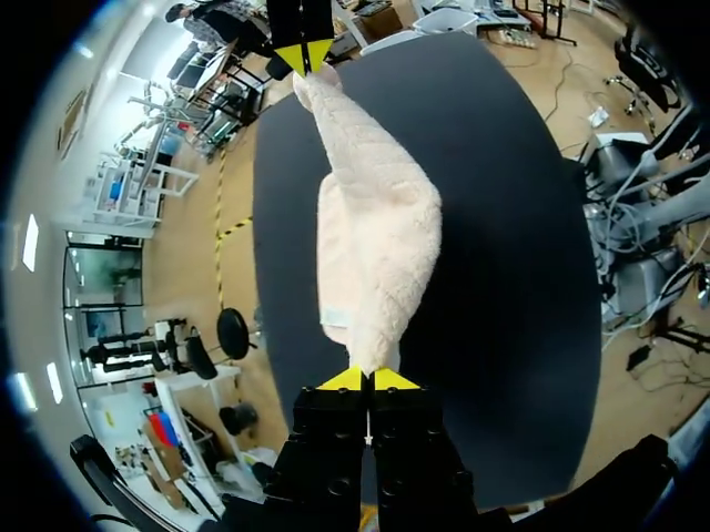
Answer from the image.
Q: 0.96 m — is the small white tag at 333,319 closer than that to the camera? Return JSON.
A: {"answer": true}
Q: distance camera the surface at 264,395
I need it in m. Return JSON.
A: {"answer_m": 1.48}
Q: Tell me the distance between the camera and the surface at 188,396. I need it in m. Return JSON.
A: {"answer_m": 2.13}
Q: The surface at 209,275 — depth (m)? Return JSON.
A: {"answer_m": 1.81}
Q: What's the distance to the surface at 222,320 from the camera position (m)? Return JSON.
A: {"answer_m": 1.17}
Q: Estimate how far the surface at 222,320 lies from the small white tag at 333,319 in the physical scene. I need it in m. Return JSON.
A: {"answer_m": 1.09}
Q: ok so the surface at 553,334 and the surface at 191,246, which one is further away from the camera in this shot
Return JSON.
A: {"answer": "surface at 191,246"}
